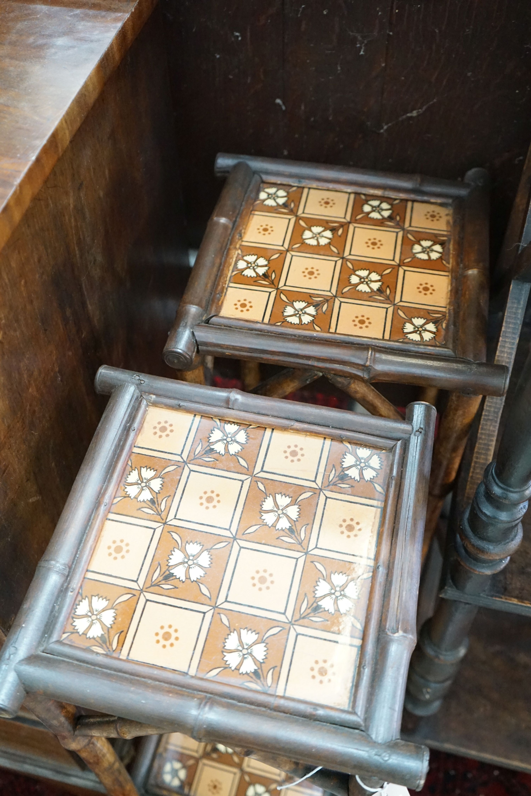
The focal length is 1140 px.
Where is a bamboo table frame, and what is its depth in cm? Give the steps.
Position in the image: (345, 348)
Edges: (202, 243), (505, 376)
Span in the image = √((505 − 202)² + (376 − 243)²) = 331 px
Actual span ≈ 28.0 cm
Depth = focal length × actual span / span in the image = 1140 × 28.0 / 331 = 96.4 cm
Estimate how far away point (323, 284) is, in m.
0.979
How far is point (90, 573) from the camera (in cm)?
82.0
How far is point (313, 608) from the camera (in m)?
0.809
